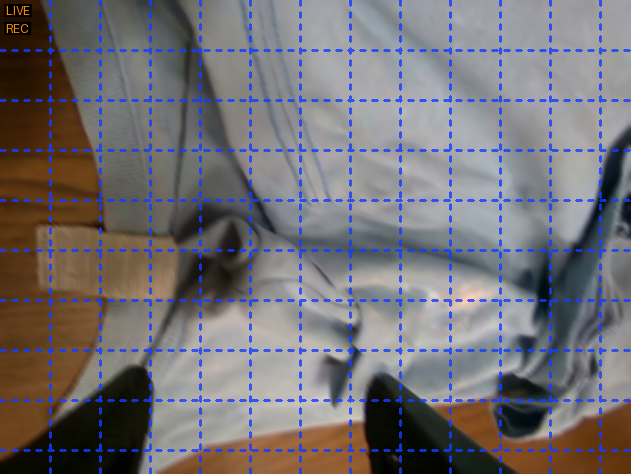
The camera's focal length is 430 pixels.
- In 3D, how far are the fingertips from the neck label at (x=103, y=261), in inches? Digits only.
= 3.4
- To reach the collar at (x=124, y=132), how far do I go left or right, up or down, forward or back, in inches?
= 1.7 to the left / 1.7 up / 2.5 forward
